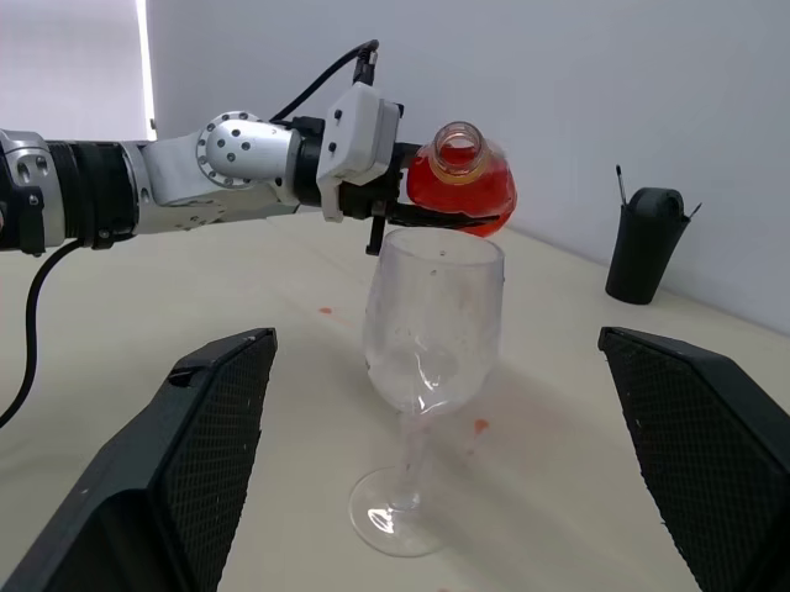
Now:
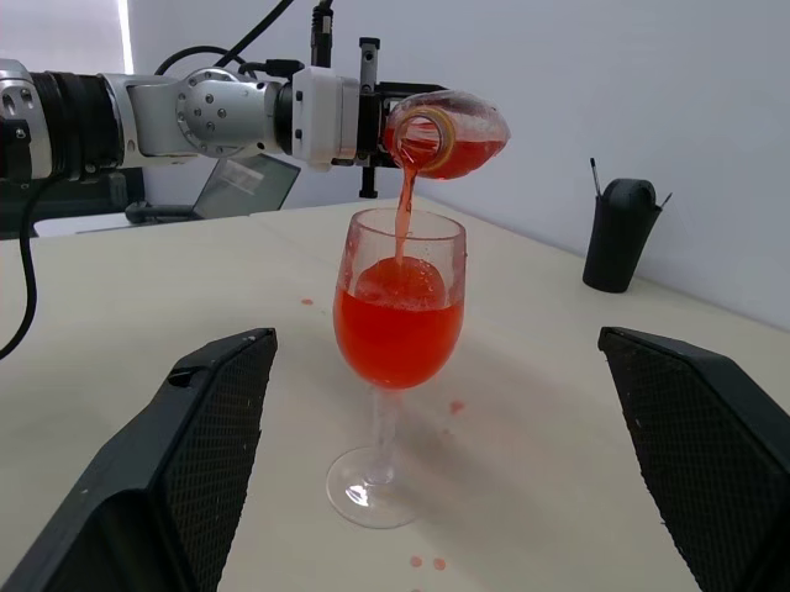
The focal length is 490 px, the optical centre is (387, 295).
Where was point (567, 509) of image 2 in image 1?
[598, 540]
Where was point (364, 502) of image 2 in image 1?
[389, 529]
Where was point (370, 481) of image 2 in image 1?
[395, 507]
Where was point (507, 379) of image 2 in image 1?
[532, 396]
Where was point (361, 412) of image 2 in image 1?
[383, 430]
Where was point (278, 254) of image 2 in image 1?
[296, 261]
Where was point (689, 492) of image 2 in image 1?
on the gripper
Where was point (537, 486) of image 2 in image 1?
[567, 513]
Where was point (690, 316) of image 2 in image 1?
[719, 330]
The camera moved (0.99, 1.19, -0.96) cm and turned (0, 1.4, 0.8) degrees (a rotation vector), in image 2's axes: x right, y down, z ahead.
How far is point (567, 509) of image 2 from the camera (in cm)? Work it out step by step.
Same point in image 1: (598, 540)
Lens distortion: small
With the camera's turn undone = (598, 540) rotated by (0, -1.4, -0.8) degrees = (587, 535)
Parallax in y = 535 - 509 = 26 px
Pixels from centre = 535 - 295 = 240 px
Depth = (focal length * move down - pixels from centre * move ahead) / parallax = (490 * 1.19 - 240 * (-0.96)) / 26 = (583.1 - (-230.4)) / 26 = 813.5 / 26 = 31.3 cm
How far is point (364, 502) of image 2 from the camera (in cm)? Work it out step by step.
Same point in image 1: (389, 529)
Lens distortion: small
With the camera's turn undone = (389, 529) rotated by (0, -1.4, -0.8) degrees = (380, 529)
Parallax in y = 529 - 502 = 27 px
Pixels from centre = 529 - 295 = 234 px
Depth = (focal length * move down - pixels from centre * move ahead) / parallax = (490 * 1.19 - 234 * (-0.96)) / 27 = (583.1 - (-224.64)) / 27 = 807.74 / 27 = 29.9 cm
